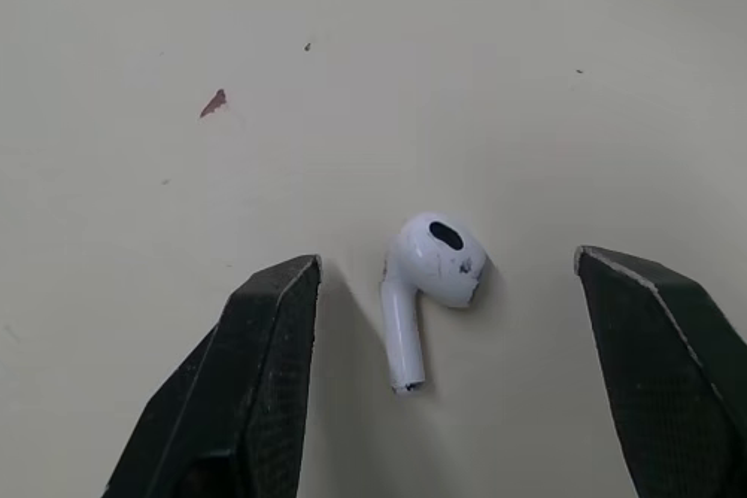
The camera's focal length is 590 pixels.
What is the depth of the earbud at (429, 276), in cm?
10.1
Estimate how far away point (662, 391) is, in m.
0.072
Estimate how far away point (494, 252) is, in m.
0.107
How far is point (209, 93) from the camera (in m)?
0.123
